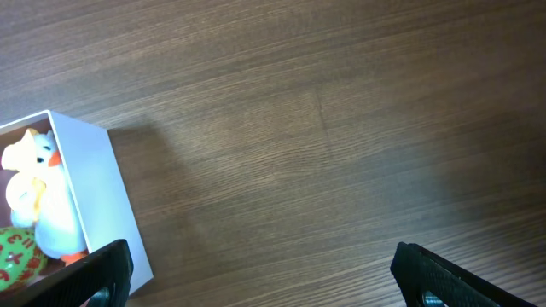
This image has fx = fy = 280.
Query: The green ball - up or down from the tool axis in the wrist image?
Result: Move the hand down.
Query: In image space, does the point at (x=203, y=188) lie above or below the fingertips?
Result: In the picture, the point at (x=203, y=188) is above the fingertips.
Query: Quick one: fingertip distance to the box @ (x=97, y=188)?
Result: Roughly 25.6 centimetres.
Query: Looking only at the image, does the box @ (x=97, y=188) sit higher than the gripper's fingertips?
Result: Yes.
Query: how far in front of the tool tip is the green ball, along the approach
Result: 13.6 centimetres.
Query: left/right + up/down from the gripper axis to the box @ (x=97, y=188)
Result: The gripper should go 17.7 centimetres left and 7.8 centimetres down.
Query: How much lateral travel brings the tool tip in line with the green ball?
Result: 25.4 centimetres left.
